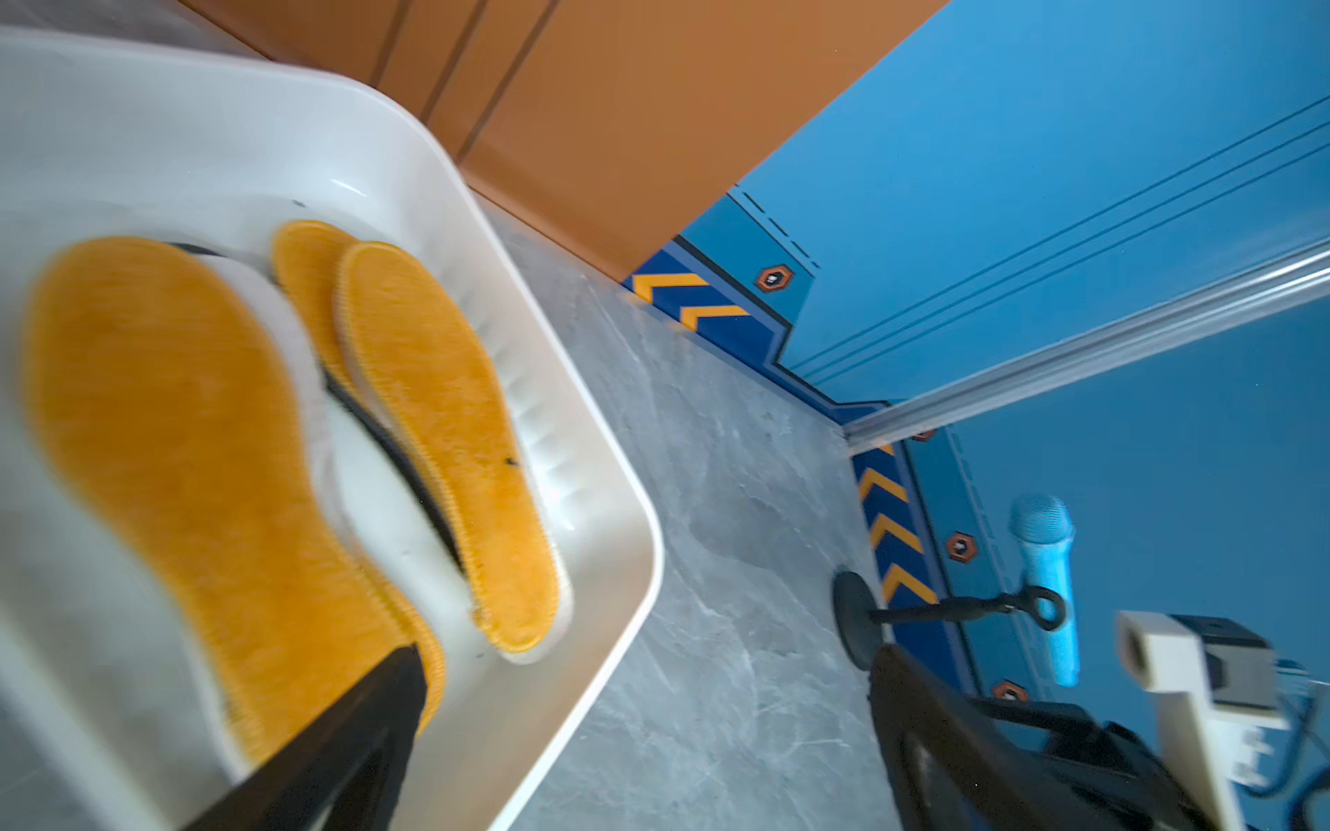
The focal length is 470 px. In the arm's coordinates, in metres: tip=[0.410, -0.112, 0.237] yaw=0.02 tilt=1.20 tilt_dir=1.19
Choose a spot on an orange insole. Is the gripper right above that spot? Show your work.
Orange insole: at (159, 393)
Going straight down, the gripper lands at: (336, 702)
Offset right in the picture ~ -0.107 m
Offset up in the picture ~ 0.097 m
Picture right, in the arm's axes = (cos(yaw), sin(yaw)) = (cos(0.02), sin(0.02)) = (1.000, 0.020)
Picture up, in the arm's axes = (-sin(yaw), cos(yaw)) = (-0.020, 1.000)
Move = offset right * picture right + offset up * picture up = -0.107 * (1.000, 0.020) + 0.097 * (-0.020, 1.000) = (-0.109, 0.095) m
Goal = tip + move = (0.410, -0.112) + (-0.109, 0.095) = (0.301, -0.017) m
Distance to move = sqrt((-0.109)**2 + 0.095**2) = 0.145 m
Lined up (within 0.02 m)? 0.145 >= 0.02, so no
